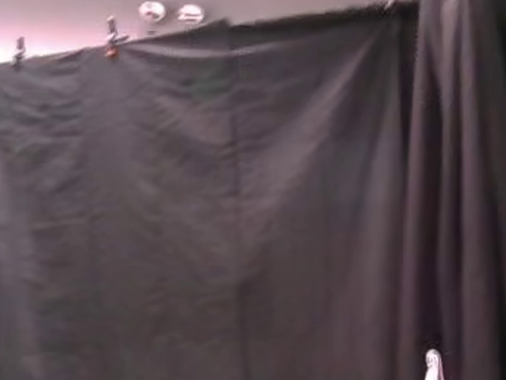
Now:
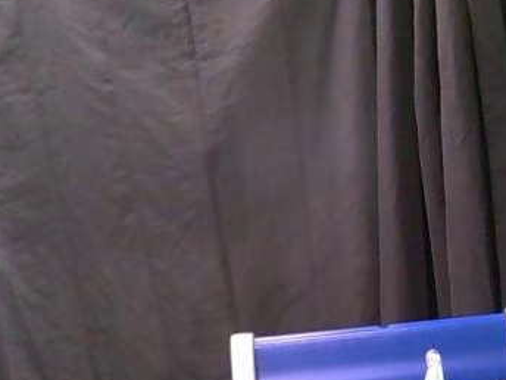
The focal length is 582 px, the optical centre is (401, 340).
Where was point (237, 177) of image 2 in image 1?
[266, 307]
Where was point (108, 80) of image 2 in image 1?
[155, 210]
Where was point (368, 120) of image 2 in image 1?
[394, 265]
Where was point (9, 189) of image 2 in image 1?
[51, 301]
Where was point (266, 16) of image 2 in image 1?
[307, 165]
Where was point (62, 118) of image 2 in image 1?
[109, 241]
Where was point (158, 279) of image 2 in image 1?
out of view
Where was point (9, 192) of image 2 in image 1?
[51, 304]
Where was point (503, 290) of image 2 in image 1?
out of view
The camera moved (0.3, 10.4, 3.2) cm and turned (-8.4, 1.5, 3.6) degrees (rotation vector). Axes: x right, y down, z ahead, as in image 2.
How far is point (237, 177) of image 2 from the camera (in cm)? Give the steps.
In image 1: (266, 307)
Lens distortion: small
Without the rotation = (266, 307) rotated by (8.4, -1.5, -3.6) degrees = (243, 229)
Parallax in y = 229 − 177 = 52 px
Pixels from centre = 229 − 340 = -111 px
Depth = (focal length × move down − pixels from centre × move ahead) / parallax = (582 × 10.4 − (-111) × 3.2) / 52 = (6052.8 − (-355.2)) / 52 = 6408 / 52 = 123.2 cm
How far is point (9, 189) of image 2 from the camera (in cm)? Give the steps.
In image 1: (51, 301)
Lens distortion: too large to triangulate
Estimated depth ≈ 128.8 cm
